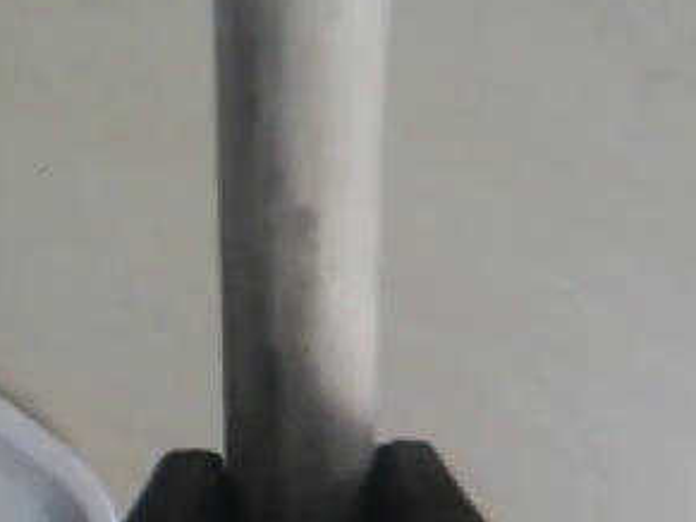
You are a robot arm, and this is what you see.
1. Let me know the depth of point (462, 238). [centimeters] Tell me briefly.
Approximately 28 centimetres.
2. From this vantage point, how far off is point (163, 130) in centimeters? Tell me briefly.
Roughly 26 centimetres from the viewpoint.
3. Is it the case that point (242, 475) lies farther from the camera than point (68, 207)? Yes or no?
no
4. How much is the distance from point (400, 154) to point (254, 166) in centimeters? Tell me briefly.
roughly 17 centimetres
5. Which one is more in the foreground, point (108, 436) or point (254, 166)? Answer in a sentence.
Point (254, 166) sits closer.
6. the depth at point (400, 154) in centimeters? Tell me briefly.
Around 27 centimetres.
7. Now find how far point (462, 238) is from point (108, 436). [centimeters] Tell me briefly.
About 10 centimetres apart.
